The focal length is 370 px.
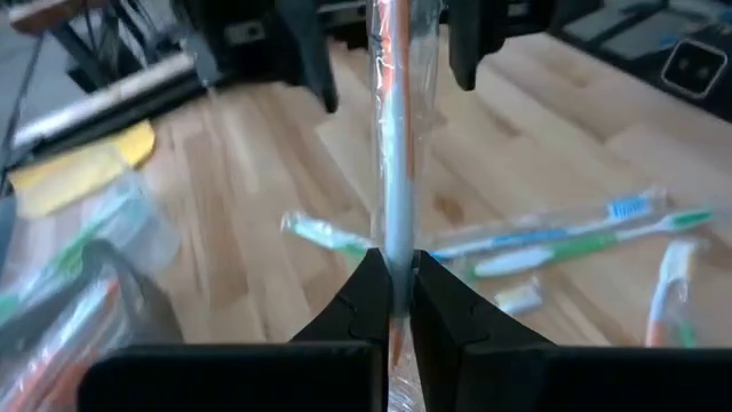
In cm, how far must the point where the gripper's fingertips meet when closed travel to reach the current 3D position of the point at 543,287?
21.6

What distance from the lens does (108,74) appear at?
58.42 inches

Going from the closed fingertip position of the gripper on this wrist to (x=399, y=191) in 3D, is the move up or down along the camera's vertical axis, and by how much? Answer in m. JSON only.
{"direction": "up", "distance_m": 0.024}

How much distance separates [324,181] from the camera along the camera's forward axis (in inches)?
16.10

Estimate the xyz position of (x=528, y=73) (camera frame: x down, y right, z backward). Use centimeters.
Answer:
(-16.2, 19.1, -43.9)

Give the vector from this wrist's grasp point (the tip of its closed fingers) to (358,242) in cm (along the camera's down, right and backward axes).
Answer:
(1.1, -2.0, -23.7)

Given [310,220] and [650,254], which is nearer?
[650,254]

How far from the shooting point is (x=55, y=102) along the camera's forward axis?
2.905 meters

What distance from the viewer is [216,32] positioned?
198 millimetres

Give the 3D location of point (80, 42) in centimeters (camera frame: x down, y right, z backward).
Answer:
(-62.6, -108.2, -137.6)

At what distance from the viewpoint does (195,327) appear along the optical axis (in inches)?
13.09

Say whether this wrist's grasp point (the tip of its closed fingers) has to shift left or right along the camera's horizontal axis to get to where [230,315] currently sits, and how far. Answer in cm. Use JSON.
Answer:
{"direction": "left", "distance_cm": 13.5}

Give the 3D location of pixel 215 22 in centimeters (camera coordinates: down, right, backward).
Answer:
(-9.9, -8.1, -19.5)

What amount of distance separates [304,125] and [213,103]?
0.189m

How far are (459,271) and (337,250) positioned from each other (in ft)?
0.369

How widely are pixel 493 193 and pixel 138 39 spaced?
2420 mm

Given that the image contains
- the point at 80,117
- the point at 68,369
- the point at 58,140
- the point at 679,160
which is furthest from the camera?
the point at 80,117

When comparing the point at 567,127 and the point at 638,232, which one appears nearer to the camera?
the point at 638,232

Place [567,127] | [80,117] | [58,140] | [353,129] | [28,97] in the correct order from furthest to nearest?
1. [28,97]
2. [80,117]
3. [58,140]
4. [353,129]
5. [567,127]

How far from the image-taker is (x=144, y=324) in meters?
0.286

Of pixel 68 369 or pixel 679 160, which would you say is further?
pixel 679 160

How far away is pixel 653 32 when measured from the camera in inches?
16.29

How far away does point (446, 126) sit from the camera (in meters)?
0.417

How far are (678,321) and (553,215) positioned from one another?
0.111m

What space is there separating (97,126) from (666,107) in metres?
0.754

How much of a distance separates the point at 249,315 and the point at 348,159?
0.640 ft

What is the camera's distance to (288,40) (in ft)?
0.628
